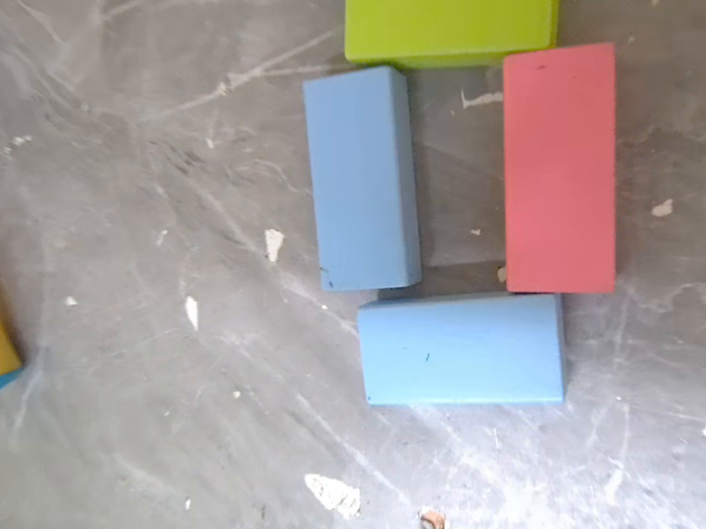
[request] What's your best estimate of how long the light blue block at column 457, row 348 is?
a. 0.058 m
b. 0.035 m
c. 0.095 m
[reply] a
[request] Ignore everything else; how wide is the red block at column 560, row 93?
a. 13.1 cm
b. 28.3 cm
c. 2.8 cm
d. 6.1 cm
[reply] c
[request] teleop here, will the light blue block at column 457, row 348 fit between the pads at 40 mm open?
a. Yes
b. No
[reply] a
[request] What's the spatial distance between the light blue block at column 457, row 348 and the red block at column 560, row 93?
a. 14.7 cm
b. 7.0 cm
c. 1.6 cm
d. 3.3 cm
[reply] b
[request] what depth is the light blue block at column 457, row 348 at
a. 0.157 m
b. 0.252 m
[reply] a
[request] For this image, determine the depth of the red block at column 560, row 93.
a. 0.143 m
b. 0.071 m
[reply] a
